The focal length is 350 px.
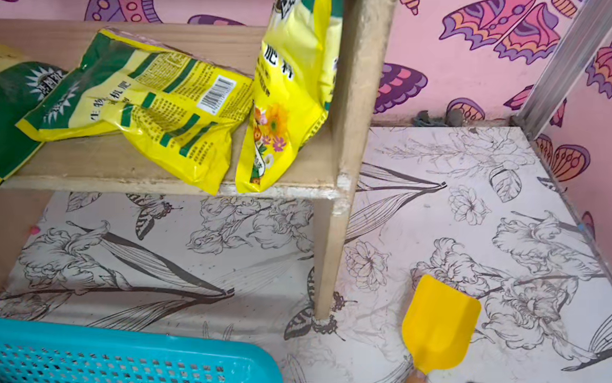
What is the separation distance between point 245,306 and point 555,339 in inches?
13.72

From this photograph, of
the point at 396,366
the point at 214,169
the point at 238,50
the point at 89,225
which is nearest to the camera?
the point at 214,169

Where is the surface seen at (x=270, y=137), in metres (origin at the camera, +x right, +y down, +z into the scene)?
(-0.024, -0.032, 0.230)

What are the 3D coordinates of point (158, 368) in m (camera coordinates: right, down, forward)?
(-0.123, 0.136, 0.284)

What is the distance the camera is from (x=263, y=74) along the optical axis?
0.22 meters

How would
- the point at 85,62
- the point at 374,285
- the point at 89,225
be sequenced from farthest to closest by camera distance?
the point at 89,225 > the point at 374,285 > the point at 85,62

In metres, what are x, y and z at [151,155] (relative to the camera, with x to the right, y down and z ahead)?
(-0.101, -0.022, 0.226)

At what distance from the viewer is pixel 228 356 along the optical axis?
27.1 cm

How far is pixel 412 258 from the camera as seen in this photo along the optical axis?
454 millimetres

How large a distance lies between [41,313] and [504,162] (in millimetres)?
656

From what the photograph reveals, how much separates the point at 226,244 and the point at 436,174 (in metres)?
0.32

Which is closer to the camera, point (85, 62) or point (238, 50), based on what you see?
point (85, 62)

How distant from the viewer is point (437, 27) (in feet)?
1.77

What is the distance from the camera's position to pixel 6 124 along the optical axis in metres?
0.23

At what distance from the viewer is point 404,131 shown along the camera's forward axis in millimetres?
601

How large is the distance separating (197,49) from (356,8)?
216 mm

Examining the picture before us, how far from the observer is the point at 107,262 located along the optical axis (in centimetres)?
43.0

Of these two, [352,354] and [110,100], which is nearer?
[110,100]

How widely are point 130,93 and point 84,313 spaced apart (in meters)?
0.27

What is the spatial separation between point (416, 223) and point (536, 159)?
24.2 cm

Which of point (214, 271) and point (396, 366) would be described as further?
point (214, 271)

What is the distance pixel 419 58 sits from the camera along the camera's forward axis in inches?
22.50

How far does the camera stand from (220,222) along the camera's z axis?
1.556 ft
